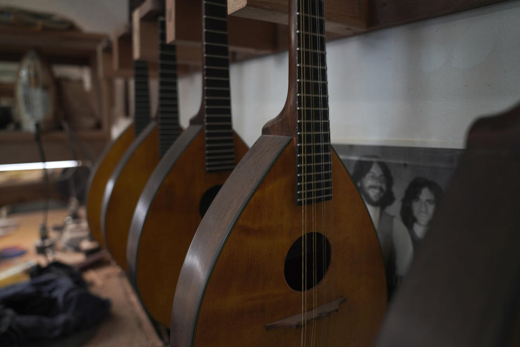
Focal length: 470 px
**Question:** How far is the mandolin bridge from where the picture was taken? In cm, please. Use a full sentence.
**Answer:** Measured from the camera, the mandolin bridge is 67.7cm away.

